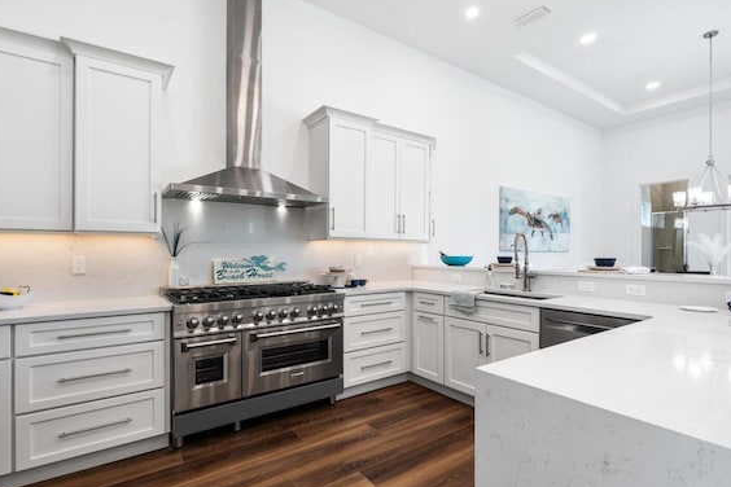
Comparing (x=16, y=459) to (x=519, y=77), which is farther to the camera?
(x=519, y=77)

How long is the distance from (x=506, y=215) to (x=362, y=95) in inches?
101

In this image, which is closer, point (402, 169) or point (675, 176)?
point (402, 169)

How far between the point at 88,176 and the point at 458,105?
3.97 metres

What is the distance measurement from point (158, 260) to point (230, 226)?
59cm

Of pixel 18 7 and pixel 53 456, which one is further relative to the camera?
pixel 18 7

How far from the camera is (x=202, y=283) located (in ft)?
9.93

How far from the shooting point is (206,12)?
3082mm

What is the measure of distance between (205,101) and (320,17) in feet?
4.77

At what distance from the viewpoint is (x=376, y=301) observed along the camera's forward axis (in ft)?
10.8

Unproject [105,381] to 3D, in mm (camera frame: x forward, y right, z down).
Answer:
(2138, -1465, 780)

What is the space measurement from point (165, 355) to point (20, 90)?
171cm

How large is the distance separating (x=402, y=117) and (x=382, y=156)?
89 centimetres

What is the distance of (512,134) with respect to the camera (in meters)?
5.36

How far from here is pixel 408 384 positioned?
3.50m

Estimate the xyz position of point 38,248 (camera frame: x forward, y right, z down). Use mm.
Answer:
(2466, -2113, 31)

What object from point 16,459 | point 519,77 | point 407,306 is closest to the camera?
point 16,459

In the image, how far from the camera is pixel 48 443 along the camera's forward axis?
6.52 feet

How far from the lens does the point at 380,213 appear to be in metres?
3.63

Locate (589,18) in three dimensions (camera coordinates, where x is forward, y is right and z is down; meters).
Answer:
(3.75, 2.17, -2.18)

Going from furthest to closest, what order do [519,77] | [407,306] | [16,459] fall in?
[519,77], [407,306], [16,459]

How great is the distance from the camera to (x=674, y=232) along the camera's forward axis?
6.04 m

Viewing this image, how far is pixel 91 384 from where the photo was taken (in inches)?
82.8
